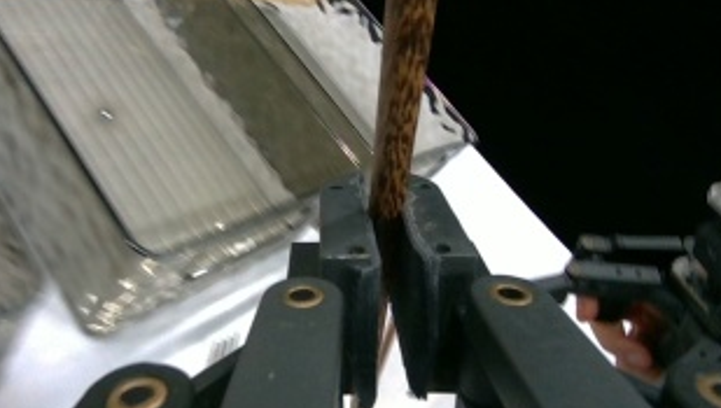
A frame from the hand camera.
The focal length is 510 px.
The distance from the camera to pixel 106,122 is thirty centimetres.
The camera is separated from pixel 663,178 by one hundred nine centimetres.
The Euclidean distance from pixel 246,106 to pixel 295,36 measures twenty centimetres.
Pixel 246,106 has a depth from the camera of thirty-five centimetres.
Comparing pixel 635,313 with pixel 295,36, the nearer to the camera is pixel 635,313.
